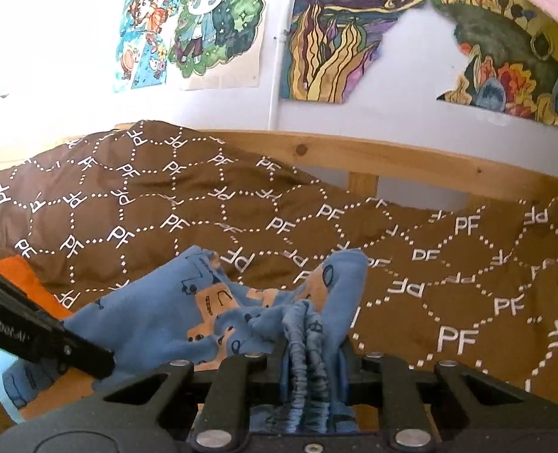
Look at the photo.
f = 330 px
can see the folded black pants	no
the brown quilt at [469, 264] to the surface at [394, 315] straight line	5.5 inches
